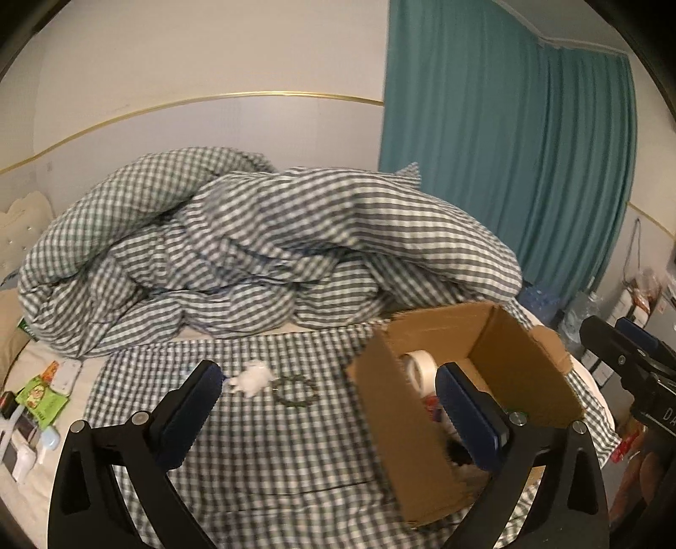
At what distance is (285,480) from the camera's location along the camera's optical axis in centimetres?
29.3

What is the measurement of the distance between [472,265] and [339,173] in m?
0.275

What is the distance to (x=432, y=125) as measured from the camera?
125.6 centimetres

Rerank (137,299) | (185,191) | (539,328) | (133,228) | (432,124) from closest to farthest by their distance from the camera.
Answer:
(539,328), (133,228), (185,191), (137,299), (432,124)

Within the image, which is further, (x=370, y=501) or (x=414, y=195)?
(x=414, y=195)

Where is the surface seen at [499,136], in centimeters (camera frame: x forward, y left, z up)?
(136.3, -126.2, 112.9)

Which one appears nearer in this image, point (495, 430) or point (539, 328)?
point (495, 430)

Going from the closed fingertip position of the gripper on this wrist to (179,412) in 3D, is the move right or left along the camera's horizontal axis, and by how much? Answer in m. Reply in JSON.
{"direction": "left", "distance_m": 0.050}

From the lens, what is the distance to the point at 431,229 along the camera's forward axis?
15.76 inches

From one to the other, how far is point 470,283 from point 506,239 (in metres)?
2.106

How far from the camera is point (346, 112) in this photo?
108.9 cm

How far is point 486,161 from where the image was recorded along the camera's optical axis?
4.871ft

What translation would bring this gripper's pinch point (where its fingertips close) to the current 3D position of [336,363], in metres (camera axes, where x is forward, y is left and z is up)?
(0.355, -0.016, -0.107)

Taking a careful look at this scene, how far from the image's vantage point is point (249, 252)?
0.460m

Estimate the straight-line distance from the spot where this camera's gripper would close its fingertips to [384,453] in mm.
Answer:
245

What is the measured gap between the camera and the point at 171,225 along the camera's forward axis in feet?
1.551

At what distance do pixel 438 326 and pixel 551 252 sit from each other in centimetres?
219.7

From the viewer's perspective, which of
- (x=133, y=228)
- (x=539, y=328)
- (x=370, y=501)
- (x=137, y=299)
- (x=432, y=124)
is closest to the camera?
(x=370, y=501)

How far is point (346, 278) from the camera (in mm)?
537

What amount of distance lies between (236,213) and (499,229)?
7.302ft

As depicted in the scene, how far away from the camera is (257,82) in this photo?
89.9 centimetres

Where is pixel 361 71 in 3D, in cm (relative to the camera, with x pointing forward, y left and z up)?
(96.3, -16.8, 109.5)

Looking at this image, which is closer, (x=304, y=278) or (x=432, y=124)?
(x=304, y=278)

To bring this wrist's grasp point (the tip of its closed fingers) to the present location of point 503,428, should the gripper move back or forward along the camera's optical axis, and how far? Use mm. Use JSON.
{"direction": "back", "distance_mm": 71}

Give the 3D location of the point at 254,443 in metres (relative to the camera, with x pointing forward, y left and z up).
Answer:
(0.338, 0.112, -0.235)

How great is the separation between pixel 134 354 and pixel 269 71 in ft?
4.098

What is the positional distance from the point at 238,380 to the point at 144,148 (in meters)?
1.238
